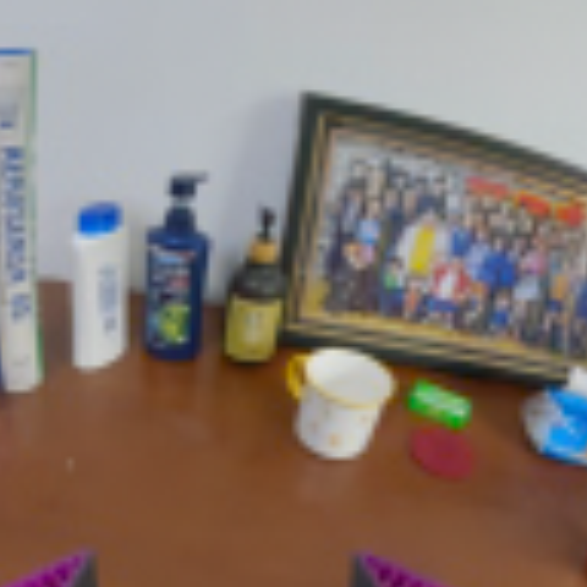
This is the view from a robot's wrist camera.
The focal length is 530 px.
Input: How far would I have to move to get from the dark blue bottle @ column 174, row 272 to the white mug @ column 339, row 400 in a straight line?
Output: My estimate is 239 millimetres.
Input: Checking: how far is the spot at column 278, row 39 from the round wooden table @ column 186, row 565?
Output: Around 625 millimetres, point to point.
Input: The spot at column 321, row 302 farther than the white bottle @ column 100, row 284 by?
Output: Looks like 159 millimetres.
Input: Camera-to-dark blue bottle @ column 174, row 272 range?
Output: About 606 millimetres.
